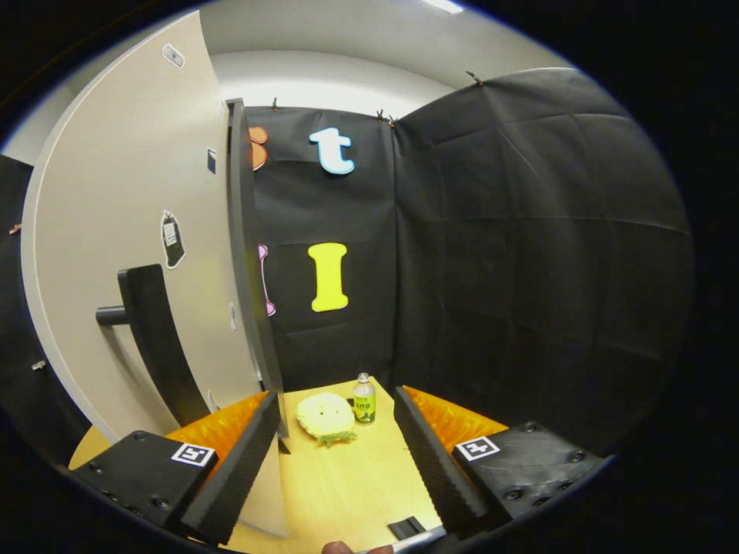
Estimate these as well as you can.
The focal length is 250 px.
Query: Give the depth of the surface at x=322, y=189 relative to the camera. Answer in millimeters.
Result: 932 millimeters
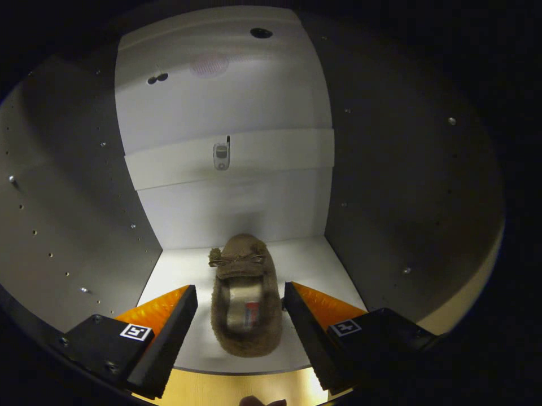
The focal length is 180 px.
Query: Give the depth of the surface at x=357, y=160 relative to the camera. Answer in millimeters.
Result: 212 millimeters
